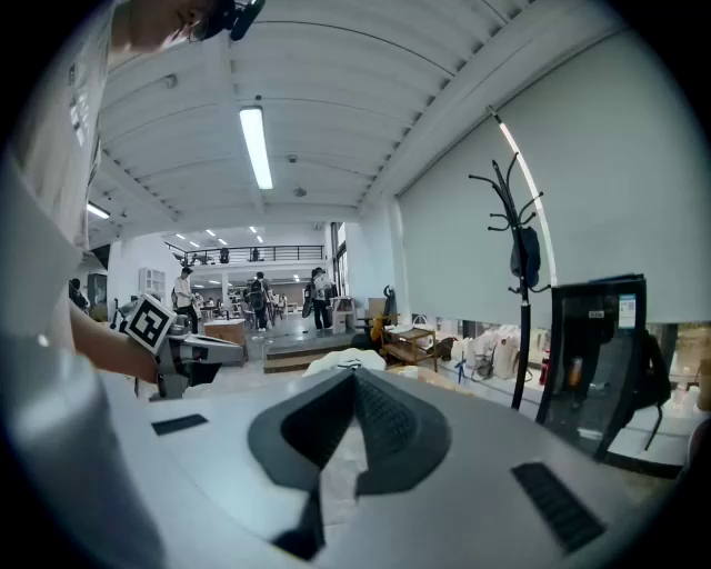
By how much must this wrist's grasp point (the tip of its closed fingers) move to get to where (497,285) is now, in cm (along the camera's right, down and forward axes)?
(114.7, -7.6, 104.9)

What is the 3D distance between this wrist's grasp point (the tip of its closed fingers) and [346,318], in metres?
3.821

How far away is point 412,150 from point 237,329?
3.567 m

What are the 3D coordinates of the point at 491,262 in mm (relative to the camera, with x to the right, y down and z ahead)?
(1115, -211, 1188)

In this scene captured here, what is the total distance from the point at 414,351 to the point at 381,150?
242.4 centimetres

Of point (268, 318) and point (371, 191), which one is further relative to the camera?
point (268, 318)

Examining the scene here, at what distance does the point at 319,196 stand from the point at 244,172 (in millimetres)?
1334

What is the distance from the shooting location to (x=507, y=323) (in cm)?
107.1

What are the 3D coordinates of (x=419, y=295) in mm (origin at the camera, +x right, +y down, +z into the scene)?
(808, 97, 2164)

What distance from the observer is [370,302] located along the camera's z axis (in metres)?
3.144

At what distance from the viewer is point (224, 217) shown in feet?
8.391

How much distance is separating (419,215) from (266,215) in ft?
8.913

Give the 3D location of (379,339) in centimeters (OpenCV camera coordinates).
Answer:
(27.1, 68.3, 215.0)

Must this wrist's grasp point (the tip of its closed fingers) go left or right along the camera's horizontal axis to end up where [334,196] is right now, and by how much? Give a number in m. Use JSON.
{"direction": "left", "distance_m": 0.439}

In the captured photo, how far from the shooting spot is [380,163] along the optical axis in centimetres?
211.0

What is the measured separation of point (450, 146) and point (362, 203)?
1957mm

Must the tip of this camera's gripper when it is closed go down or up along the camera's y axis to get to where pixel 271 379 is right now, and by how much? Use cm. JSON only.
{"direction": "down", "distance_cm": 123.0}

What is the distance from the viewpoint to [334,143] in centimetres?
167.2

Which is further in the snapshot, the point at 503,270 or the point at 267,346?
the point at 267,346

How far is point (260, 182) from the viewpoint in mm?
1718

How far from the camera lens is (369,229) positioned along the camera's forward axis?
10.074ft

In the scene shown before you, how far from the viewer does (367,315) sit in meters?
3.414

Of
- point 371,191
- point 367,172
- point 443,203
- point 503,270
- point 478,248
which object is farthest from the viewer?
point 371,191

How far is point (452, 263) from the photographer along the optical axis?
160.5 cm

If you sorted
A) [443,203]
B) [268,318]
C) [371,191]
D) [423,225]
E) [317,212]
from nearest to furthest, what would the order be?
[443,203] < [423,225] < [371,191] < [317,212] < [268,318]

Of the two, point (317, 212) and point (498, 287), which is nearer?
point (498, 287)

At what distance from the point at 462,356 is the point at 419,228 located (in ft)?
5.198
